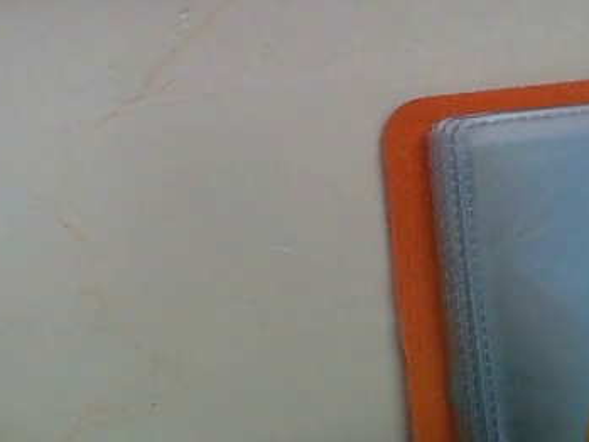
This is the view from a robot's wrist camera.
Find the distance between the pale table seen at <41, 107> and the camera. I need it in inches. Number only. 4.3
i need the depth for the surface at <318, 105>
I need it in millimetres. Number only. 116
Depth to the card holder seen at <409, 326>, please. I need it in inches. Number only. 4.7
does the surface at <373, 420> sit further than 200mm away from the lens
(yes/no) no
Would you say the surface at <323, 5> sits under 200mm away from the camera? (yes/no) yes
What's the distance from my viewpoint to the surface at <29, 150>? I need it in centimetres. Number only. 10.9
